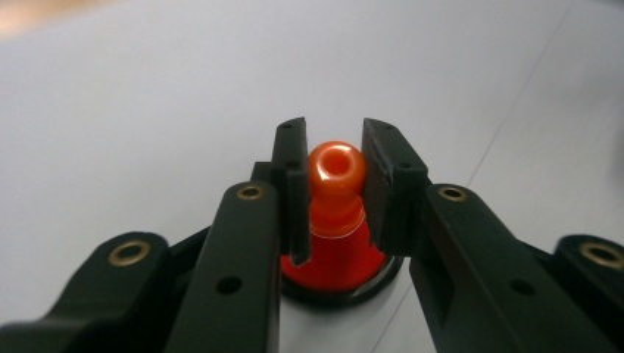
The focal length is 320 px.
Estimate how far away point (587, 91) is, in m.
0.23
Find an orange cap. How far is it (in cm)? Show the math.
Position in the image: (336, 159)
Endpoints: (337, 141), (337, 237)
Apparent span = 237 − 141 = 96 px
Actual span ≈ 3.2 cm
Depth = focal length × actual span ÷ apparent span = 320 × 3.2 ÷ 96 = 10.7 cm
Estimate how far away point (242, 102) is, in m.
0.20
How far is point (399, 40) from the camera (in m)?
0.25
